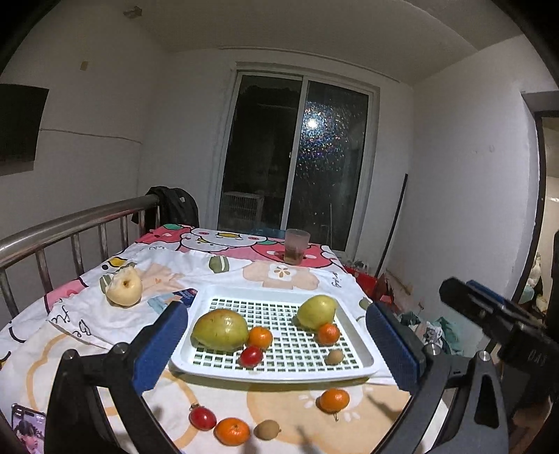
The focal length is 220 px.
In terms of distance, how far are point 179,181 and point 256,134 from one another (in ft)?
3.084

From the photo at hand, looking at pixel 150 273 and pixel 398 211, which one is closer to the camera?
pixel 150 273

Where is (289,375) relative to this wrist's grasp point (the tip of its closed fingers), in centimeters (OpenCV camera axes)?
(1.8, 14.1, 10.9)

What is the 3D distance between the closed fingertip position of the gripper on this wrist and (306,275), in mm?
504

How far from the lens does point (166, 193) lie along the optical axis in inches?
36.67

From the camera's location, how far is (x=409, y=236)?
72.02 inches

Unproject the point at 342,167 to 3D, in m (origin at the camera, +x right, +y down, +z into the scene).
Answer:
(0.690, -0.760, 2.082)

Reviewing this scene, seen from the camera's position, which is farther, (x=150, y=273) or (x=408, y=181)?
(x=408, y=181)

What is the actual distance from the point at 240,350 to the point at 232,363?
0.033 m

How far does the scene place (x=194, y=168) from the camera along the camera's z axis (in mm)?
1992

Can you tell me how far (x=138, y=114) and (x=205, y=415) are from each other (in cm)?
254.0

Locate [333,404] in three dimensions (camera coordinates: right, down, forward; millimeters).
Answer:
(74, 210, 209)

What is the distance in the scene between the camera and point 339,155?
2.047 metres

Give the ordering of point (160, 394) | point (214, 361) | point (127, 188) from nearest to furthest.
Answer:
1. point (160, 394)
2. point (214, 361)
3. point (127, 188)

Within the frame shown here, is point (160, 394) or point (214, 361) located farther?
point (214, 361)

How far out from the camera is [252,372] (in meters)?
0.238

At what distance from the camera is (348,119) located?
193.1 centimetres

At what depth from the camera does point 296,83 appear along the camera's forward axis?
73.26 inches

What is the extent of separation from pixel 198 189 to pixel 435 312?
8.011 feet

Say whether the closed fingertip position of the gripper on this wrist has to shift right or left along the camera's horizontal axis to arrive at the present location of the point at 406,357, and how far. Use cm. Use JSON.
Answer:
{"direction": "right", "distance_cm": 5.1}

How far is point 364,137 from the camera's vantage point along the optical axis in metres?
1.969

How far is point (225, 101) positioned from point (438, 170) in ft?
7.004

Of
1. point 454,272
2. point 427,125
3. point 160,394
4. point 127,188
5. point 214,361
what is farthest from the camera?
point 127,188

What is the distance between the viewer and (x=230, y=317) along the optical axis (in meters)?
0.295

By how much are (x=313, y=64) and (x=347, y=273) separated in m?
2.195

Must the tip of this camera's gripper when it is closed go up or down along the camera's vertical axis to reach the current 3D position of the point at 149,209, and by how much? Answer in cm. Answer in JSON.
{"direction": "up", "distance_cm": 18.1}

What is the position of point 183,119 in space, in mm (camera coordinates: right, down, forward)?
(-968, -1268, 1844)
